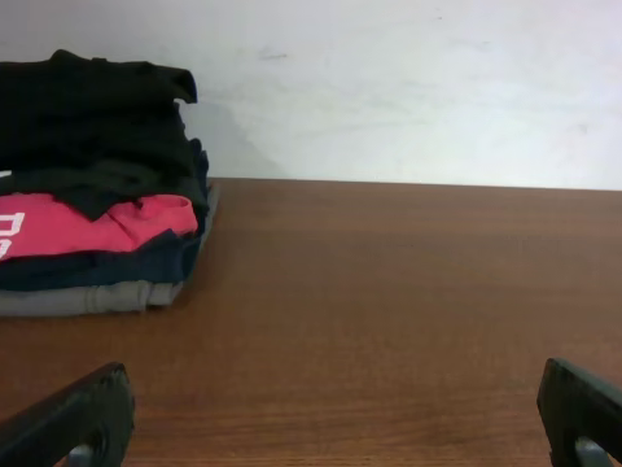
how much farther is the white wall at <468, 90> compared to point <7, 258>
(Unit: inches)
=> approx. 8.6 in
